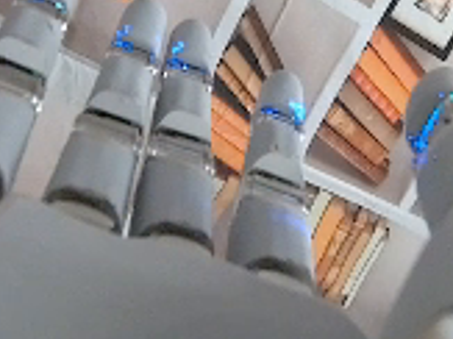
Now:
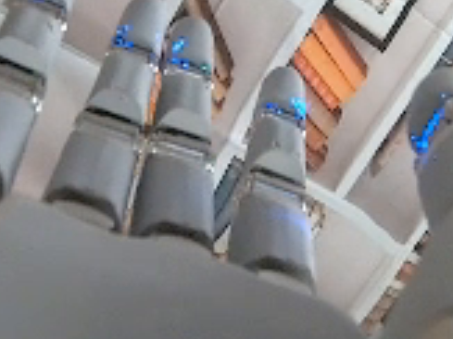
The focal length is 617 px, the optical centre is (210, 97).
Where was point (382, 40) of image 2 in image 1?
[442, 48]
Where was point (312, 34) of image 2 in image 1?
[370, 48]
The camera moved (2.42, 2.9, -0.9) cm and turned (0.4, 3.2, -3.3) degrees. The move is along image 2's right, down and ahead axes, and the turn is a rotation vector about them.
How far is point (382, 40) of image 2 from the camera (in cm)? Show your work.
Match in image 1: (442, 48)
Lens distortion: small, but non-square pixels can throw off triangulation
Estimated depth ≈ 70.2 cm
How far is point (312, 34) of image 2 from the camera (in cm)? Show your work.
Match in image 1: (370, 48)
Lens distortion: small, but non-square pixels can throw off triangulation
Estimated depth ≈ 68.0 cm
